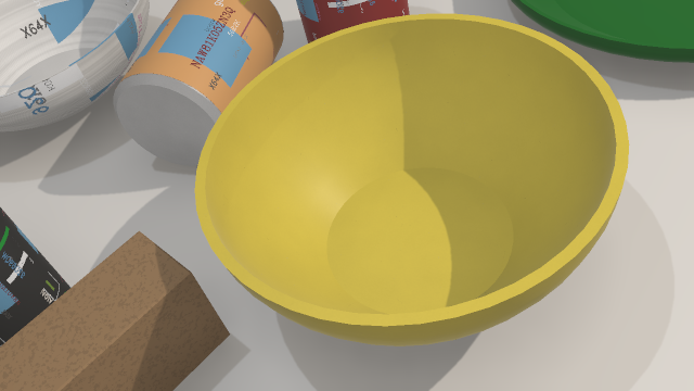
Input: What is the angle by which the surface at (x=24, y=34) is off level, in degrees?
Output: 40 deg
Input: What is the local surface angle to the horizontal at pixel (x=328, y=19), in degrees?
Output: 90 deg
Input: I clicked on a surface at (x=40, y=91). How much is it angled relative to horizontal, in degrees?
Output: 81 deg
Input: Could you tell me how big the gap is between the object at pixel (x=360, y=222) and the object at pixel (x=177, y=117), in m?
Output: 0.039 metres
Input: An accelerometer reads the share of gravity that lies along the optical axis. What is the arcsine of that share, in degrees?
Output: 47 deg
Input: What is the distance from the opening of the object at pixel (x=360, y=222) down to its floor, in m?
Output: 0.070 metres
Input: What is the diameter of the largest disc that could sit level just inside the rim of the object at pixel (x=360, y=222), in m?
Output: 0.179 metres
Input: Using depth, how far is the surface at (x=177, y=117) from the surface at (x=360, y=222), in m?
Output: 0.125 metres
